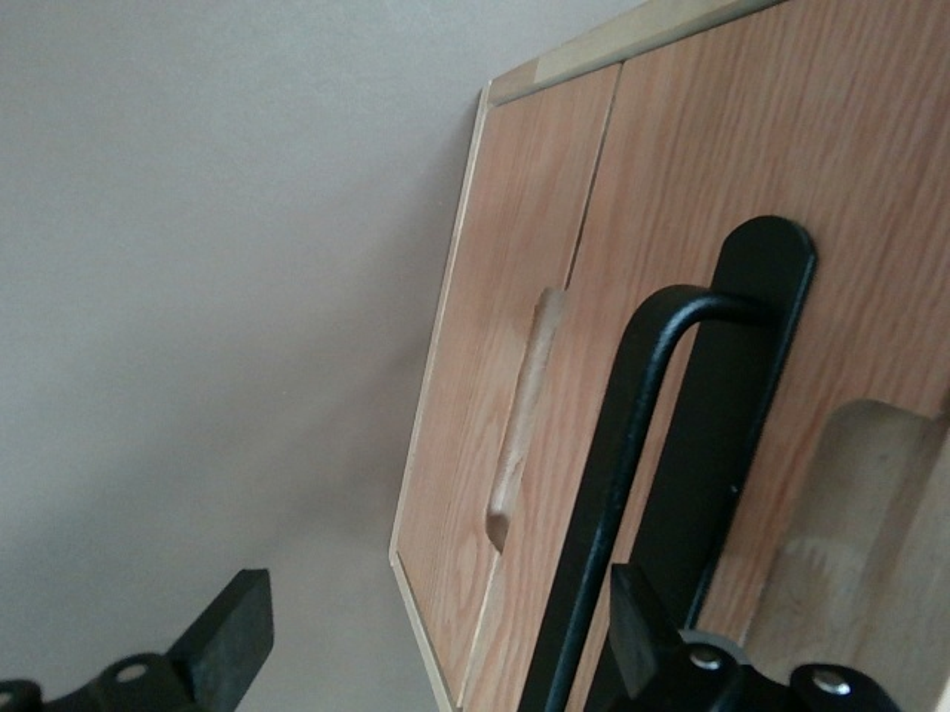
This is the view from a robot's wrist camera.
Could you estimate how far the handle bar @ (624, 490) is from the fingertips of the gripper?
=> The Euclidean distance from the gripper fingertips to the handle bar @ (624, 490) is 62 mm.
